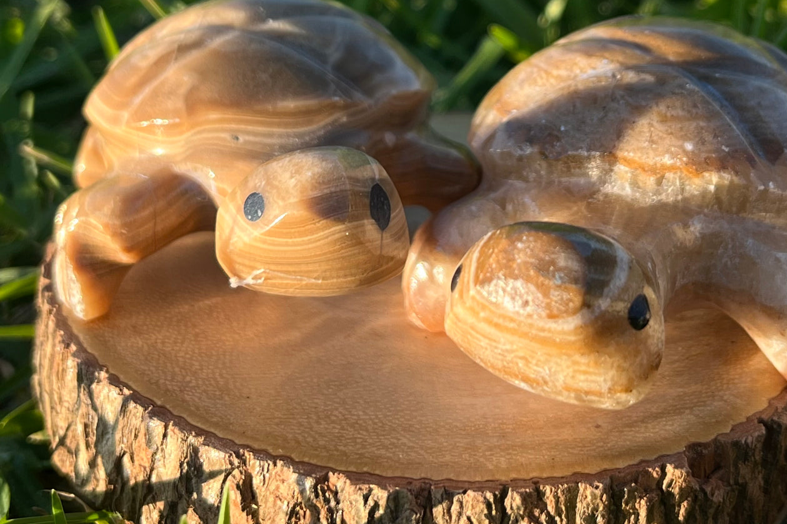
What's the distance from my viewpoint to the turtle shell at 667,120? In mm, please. 180 mm.
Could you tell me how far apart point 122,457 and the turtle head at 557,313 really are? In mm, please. 60 mm.
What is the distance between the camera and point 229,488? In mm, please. 173 mm.
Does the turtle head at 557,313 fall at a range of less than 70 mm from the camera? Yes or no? No.
